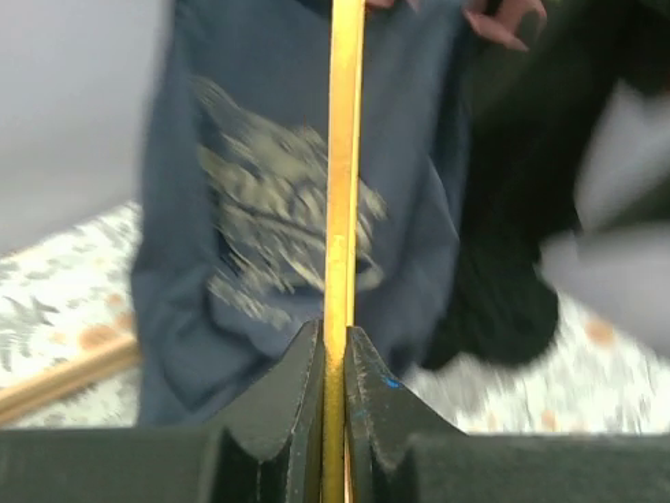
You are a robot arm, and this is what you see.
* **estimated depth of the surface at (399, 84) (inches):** 16.9
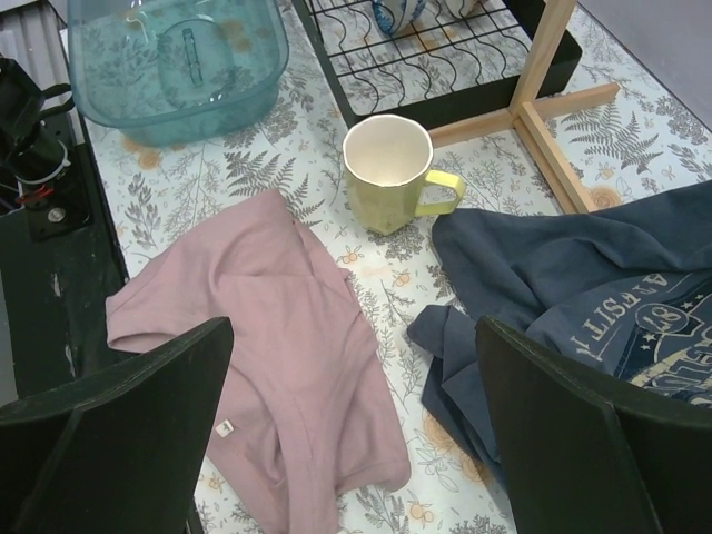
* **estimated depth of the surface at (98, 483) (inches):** 2.9
